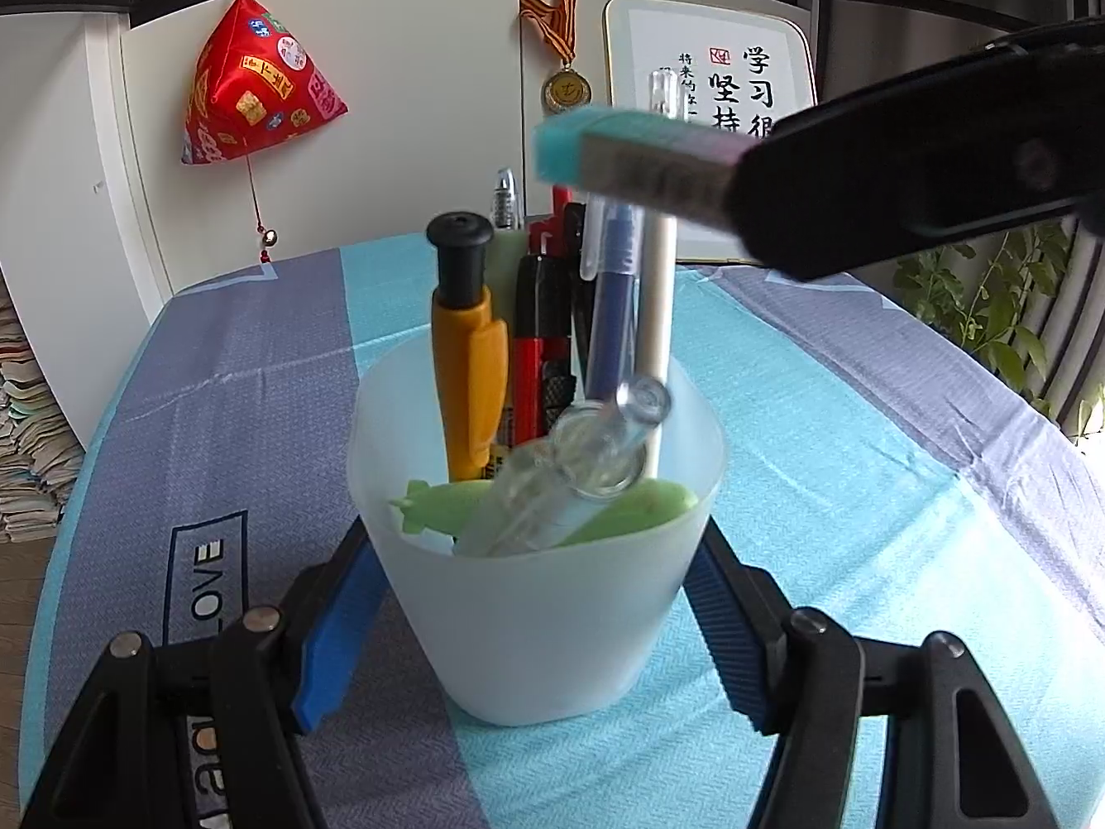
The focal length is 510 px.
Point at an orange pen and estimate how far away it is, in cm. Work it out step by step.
Position in the image: (466, 360)
Edges: (432, 348), (508, 343)
Span in the image = sqrt((508 - 432)^2 + (348 - 343)^2) = 76 px
Actual span ≈ 1.2 cm
Distance = focal length * actual span / span in the image = 510 * 1.2 / 76 = 8.1 cm
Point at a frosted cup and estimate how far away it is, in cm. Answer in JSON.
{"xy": [539, 592], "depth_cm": 7.9}
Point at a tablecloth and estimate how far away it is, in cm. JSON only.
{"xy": [828, 444], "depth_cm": 21.8}
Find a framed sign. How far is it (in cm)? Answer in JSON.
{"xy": [705, 88], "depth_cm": 35.1}
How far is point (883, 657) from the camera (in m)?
0.06
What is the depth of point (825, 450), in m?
0.21
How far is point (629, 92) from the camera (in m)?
0.35
